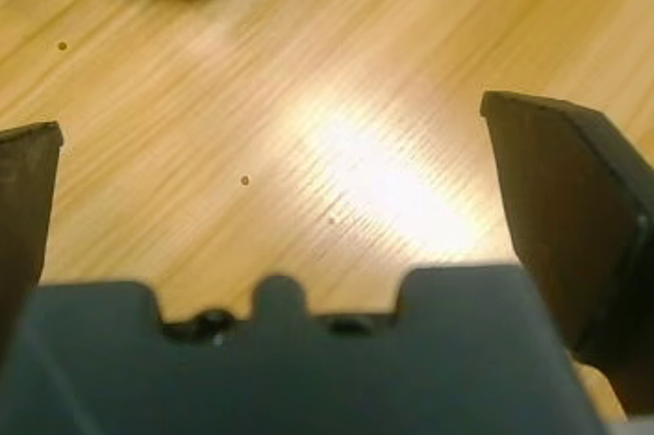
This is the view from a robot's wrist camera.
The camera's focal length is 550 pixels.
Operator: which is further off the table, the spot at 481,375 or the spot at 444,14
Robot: The spot at 481,375.
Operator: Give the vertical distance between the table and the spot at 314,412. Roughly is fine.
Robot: 193 millimeters.
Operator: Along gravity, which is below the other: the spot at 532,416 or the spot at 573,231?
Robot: The spot at 573,231.
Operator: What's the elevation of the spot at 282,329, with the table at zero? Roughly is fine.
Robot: 186 millimeters.
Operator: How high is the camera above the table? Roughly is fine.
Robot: 238 millimeters.
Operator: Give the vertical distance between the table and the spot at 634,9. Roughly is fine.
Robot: 0 millimeters.
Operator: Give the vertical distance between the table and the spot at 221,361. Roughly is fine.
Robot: 187 millimeters.
